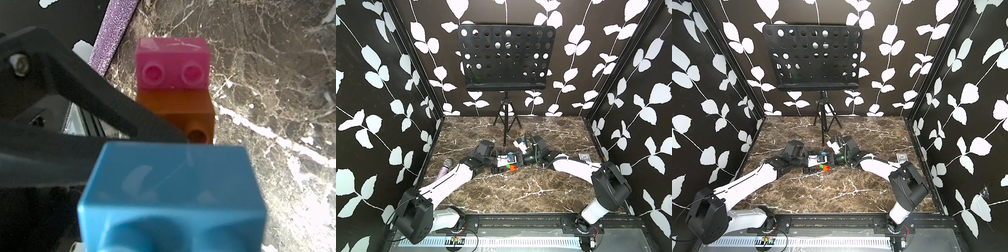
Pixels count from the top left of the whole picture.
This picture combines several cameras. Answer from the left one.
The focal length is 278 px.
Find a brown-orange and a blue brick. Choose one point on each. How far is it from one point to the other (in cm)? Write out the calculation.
Brown-orange: pixel (180, 107), depth ≈ 10.7 cm
Blue brick: pixel (170, 201), depth ≈ 4.8 cm
Offset across the image ≈ 1.2 cm
Depth offset = 10.7 - 4.8 = 5.9 cm
Total distance = √(offset across the image² + depth offset²) = √(1.2² + 5.9²) = 6.0 cm
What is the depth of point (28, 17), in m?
0.55
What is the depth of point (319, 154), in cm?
19.7
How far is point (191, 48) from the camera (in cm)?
11.7
